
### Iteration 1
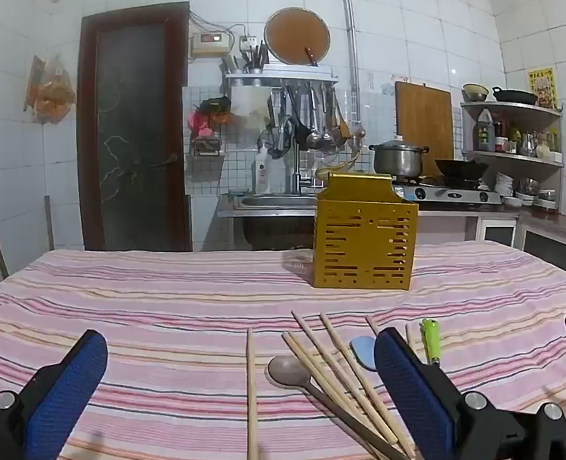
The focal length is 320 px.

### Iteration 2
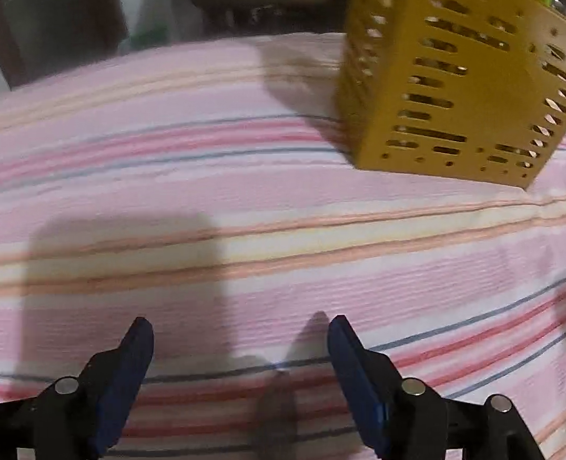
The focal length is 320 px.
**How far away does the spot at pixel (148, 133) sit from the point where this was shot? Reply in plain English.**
From where the picture was taken, the spot at pixel (148, 133) is about 18.7 cm away.

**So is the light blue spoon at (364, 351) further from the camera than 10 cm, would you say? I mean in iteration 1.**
yes

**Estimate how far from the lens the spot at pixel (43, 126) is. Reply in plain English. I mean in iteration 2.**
The depth of the spot at pixel (43, 126) is 19.0 cm.

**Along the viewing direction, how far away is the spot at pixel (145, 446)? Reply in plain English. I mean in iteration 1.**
Seen from the camera, the spot at pixel (145, 446) lies at a depth of 16.9 cm.

